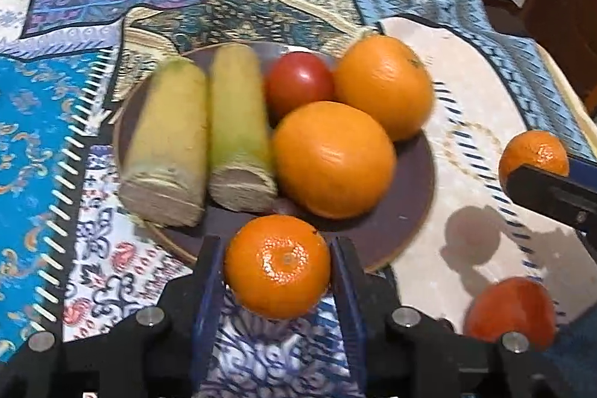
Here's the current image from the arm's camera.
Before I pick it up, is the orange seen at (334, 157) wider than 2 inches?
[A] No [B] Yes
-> [B]
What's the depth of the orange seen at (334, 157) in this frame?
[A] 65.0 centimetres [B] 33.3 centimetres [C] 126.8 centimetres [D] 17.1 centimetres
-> [D]
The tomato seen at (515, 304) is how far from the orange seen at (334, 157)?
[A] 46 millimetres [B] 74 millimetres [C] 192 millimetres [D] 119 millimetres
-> [D]
